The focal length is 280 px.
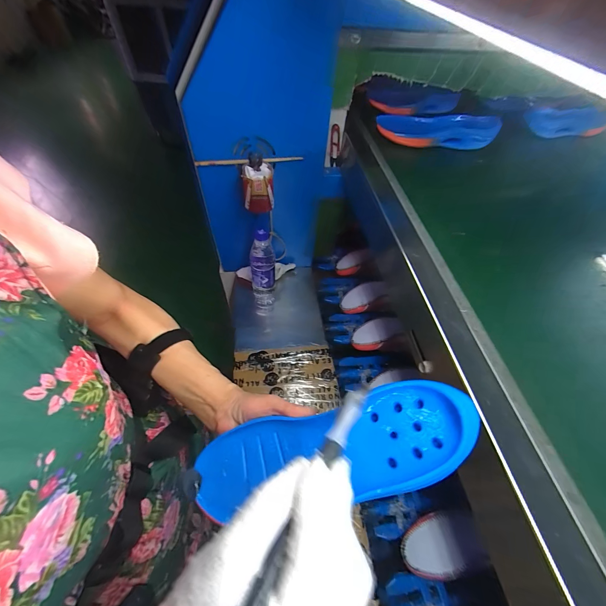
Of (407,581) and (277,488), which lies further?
(407,581)

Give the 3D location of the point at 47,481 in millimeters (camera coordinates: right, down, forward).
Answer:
(-150, 105, 162)

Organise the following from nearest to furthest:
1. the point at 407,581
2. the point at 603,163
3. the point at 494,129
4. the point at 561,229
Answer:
the point at 407,581, the point at 494,129, the point at 603,163, the point at 561,229

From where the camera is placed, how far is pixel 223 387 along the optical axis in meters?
0.333

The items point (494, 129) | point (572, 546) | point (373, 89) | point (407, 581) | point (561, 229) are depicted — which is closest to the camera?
point (572, 546)

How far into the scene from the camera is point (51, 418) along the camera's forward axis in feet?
0.547

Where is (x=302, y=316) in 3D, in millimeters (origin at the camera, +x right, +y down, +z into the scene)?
(-2, 44, 881)

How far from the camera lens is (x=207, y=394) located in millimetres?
328

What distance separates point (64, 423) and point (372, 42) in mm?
645

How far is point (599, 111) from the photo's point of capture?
2.002 ft

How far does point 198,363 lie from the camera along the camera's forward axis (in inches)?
13.64

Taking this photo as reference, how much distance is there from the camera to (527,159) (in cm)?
73.5

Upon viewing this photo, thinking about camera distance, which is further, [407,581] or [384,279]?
[384,279]

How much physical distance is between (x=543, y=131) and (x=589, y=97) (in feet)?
0.281

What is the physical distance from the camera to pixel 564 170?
0.731 meters

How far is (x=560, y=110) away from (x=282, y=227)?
78.3 cm

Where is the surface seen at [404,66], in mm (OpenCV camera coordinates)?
(186, -435, 513)

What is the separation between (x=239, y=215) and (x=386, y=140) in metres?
0.383

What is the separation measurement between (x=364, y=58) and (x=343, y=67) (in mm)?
37

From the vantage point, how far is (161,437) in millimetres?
329

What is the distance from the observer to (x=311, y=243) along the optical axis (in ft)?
3.404

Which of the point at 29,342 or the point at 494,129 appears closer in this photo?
the point at 29,342

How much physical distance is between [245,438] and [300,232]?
2.717 feet
